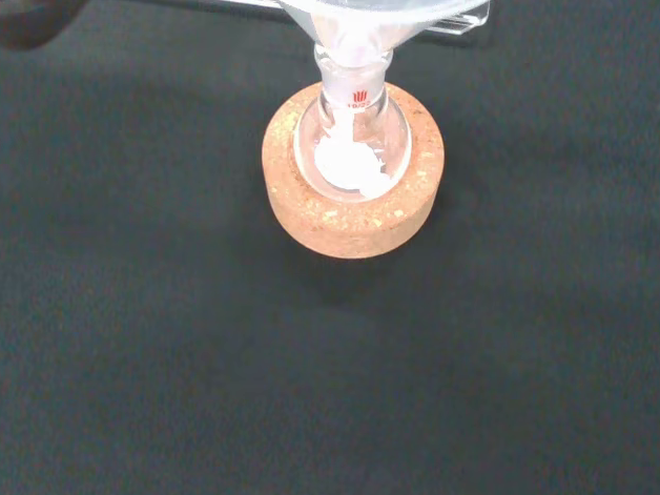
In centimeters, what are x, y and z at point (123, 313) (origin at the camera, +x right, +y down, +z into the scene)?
(-8.9, 2.8, 27.7)

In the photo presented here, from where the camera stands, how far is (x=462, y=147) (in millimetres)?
310

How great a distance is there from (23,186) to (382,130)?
0.564ft

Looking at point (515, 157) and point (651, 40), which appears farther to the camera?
point (651, 40)

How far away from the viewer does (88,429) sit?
258 mm

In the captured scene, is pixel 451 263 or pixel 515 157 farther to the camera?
pixel 515 157

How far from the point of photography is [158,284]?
11.12 inches

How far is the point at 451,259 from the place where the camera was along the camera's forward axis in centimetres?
28.7

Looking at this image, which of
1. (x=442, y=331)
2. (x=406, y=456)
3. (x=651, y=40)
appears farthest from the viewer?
(x=651, y=40)

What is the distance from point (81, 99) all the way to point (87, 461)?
175 mm

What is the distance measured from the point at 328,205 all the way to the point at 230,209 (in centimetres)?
5.6

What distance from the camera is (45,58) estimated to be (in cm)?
33.4

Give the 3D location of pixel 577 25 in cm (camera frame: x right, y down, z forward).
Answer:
(13.0, -11.7, 34.1)

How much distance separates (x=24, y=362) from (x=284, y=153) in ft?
0.453

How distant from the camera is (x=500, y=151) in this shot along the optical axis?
1.015 feet

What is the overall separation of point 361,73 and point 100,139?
0.162 m

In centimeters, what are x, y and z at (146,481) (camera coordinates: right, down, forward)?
(-7.1, 9.0, 24.9)

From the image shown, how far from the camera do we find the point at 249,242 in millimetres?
291

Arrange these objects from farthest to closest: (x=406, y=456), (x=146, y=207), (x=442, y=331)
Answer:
1. (x=146, y=207)
2. (x=442, y=331)
3. (x=406, y=456)

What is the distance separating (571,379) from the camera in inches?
10.40

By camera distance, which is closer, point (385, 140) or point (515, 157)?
point (385, 140)

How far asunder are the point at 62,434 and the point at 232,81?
18.3 cm

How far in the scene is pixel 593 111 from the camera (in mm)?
318
